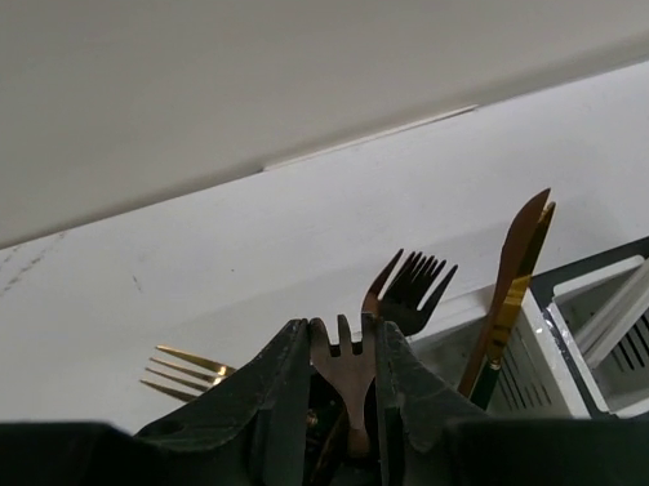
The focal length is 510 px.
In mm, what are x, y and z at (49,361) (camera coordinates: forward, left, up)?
(403, 215, -93)

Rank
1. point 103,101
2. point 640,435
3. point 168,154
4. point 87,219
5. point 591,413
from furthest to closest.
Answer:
point 87,219
point 168,154
point 103,101
point 591,413
point 640,435

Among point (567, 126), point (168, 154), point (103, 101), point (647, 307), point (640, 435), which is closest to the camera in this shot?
point (640, 435)

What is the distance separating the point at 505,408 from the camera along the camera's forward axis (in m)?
0.353

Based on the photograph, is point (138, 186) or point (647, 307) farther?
point (138, 186)

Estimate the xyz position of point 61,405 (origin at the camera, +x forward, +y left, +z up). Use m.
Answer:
(0.391, 0.201, -0.125)

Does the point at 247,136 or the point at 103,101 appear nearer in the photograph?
the point at 103,101

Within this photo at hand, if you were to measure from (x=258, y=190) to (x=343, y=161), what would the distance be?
84mm

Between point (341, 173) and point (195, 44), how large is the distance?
0.186m

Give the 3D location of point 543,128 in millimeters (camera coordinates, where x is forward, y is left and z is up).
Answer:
(501, -222, 116)

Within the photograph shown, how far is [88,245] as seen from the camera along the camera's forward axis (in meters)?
0.441

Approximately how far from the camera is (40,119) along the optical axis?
0.335m

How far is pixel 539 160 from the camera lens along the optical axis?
48.6 cm

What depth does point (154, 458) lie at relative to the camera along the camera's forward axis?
0.042m

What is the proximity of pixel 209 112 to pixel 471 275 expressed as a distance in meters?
0.253

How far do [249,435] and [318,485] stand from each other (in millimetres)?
219

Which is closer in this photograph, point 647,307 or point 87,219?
point 647,307

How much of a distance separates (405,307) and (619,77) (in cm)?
44.0

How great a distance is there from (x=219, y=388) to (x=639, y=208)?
0.499 m

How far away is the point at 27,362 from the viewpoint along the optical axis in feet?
1.321

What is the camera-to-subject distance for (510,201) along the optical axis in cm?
46.8

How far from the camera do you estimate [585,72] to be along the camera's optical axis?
1.758 ft

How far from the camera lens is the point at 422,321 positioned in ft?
0.862
